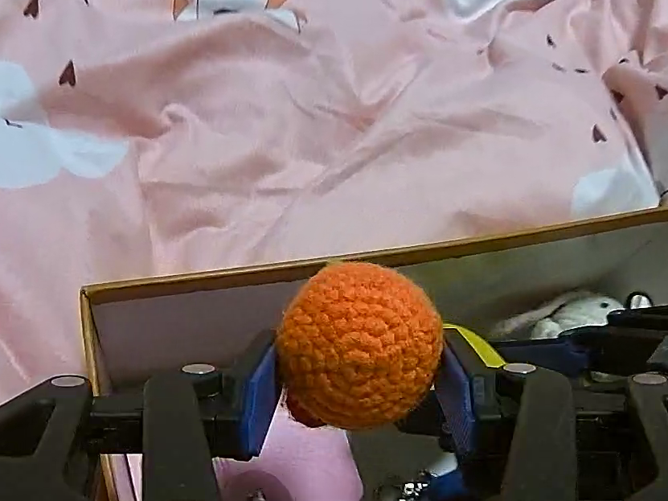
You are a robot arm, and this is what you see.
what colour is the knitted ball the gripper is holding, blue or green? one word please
orange
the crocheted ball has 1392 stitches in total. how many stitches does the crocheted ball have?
1392 stitches
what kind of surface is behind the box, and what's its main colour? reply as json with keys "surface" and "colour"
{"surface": "fabric bedding", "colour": "pink"}
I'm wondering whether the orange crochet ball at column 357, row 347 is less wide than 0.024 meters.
No
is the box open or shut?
it's open
